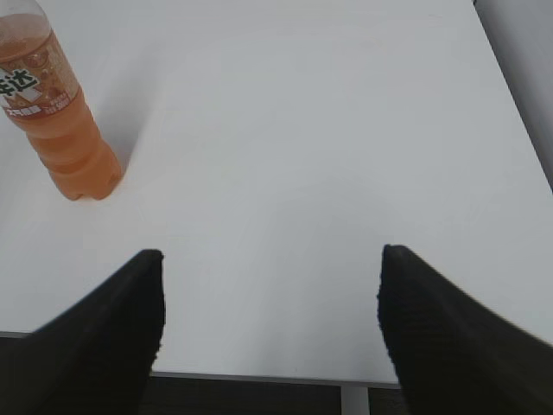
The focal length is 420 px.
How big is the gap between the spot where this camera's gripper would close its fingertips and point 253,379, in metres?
0.246

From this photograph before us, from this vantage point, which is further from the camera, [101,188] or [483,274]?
[101,188]

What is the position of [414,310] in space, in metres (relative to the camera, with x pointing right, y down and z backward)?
(0.031, 0.027, -0.096)

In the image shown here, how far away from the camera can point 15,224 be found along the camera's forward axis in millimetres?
417

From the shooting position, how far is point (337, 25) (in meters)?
0.616

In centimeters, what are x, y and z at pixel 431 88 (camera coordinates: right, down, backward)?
(19.1, -12.8, -53.2)

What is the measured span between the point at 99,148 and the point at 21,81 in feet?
0.339

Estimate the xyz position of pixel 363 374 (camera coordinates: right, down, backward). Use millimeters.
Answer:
(66, 143, -333)

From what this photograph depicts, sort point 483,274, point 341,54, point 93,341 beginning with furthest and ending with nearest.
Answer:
point 341,54, point 483,274, point 93,341

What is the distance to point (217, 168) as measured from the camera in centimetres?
45.8

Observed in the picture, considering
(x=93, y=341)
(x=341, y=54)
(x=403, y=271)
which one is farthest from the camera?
(x=341, y=54)

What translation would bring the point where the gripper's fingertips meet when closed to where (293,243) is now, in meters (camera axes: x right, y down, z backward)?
(0.015, 0.024, -0.281)

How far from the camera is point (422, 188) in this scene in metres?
0.439

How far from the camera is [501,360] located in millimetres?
68

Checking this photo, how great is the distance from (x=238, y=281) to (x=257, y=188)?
104 mm

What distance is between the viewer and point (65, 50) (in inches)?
22.96

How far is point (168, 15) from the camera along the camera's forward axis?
63.4 centimetres

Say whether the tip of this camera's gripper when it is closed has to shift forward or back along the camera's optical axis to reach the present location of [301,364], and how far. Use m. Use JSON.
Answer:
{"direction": "forward", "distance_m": 0.216}

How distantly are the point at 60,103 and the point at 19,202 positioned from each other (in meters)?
0.148

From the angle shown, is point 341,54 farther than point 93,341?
Yes

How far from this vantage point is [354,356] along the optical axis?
34.1 cm

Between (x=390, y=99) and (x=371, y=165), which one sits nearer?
(x=371, y=165)

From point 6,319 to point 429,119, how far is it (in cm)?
47.1

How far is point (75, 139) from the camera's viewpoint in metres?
0.379

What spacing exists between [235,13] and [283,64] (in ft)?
0.463

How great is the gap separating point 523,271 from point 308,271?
19.2 cm

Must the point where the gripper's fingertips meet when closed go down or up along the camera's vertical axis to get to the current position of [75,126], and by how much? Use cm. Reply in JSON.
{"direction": "up", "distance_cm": 8.2}
